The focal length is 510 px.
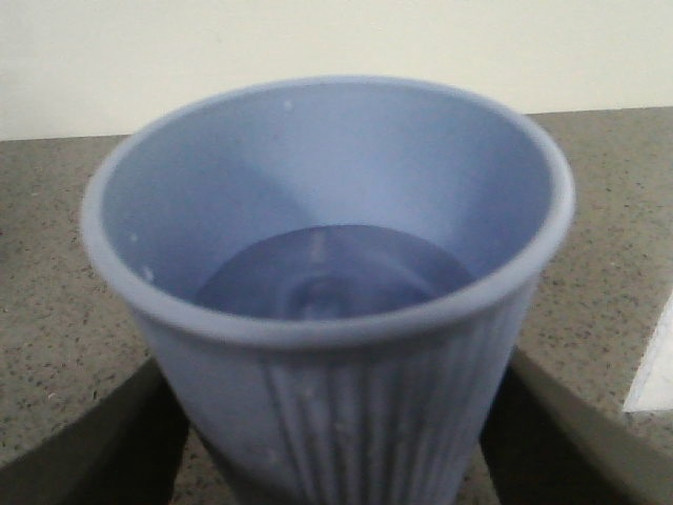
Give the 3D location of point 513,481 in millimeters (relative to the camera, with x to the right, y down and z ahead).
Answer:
(22, 30, 66)

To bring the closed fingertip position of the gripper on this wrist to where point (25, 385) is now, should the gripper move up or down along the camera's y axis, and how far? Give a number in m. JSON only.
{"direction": "down", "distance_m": 0.021}

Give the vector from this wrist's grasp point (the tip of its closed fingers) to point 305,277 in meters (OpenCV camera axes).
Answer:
(-0.010, -0.022, 0.019)

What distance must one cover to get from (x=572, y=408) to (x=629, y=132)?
0.967 ft

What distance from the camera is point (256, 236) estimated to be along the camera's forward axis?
5.05 inches

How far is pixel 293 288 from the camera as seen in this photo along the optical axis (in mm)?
136

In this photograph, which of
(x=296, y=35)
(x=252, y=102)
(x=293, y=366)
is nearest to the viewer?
(x=293, y=366)

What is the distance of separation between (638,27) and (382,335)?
34.5 centimetres

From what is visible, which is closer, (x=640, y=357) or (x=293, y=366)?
(x=293, y=366)

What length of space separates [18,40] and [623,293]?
1.234ft

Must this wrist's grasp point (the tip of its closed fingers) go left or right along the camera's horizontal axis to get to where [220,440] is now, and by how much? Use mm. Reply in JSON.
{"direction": "left", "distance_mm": 19}

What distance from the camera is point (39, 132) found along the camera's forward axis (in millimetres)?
369

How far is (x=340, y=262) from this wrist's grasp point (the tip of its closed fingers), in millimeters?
32

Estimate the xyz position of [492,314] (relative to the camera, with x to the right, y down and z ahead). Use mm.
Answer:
(20, 9, 68)

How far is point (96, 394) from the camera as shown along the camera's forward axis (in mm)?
187

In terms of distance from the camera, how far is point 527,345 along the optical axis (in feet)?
0.631

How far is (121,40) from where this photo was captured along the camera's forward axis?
0.332 m

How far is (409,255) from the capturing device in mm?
131

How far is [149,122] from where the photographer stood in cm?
36.1

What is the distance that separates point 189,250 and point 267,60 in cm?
25.6

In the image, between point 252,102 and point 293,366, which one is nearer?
point 293,366

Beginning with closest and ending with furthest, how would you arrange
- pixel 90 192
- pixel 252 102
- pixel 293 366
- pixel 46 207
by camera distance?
pixel 293 366, pixel 90 192, pixel 252 102, pixel 46 207

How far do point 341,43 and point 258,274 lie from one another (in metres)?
0.241

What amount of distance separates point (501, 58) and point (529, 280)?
0.299 metres

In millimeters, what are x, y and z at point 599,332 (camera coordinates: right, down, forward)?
(98, 34, 195)

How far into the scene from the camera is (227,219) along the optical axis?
12.0 cm

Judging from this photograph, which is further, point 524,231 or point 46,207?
point 46,207
